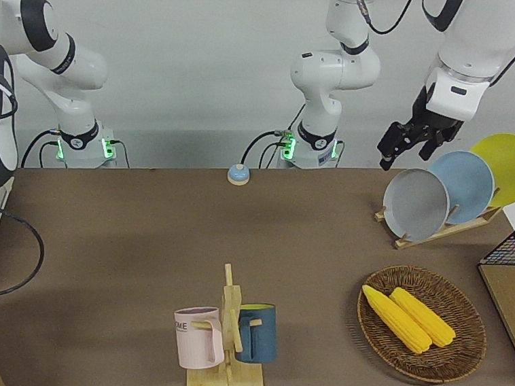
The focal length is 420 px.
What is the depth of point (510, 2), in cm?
51.8
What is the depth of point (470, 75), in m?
0.597
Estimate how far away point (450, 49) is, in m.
0.601
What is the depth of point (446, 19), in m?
0.600
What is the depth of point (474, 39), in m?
0.564
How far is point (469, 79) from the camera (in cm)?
60.2
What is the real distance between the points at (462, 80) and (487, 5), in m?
0.100
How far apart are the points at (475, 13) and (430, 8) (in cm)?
9.1
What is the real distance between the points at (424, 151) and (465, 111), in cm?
21.1
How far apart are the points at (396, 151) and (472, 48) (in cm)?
19.9
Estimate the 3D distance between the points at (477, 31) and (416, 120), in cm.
16.1
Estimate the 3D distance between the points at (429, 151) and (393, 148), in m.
0.119
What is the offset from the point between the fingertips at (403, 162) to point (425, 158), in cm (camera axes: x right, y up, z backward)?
4.4, 0.7, -0.1
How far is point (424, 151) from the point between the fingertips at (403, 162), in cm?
4.5
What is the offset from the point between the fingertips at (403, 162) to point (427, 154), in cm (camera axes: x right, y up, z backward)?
4.3, 1.3, 0.6
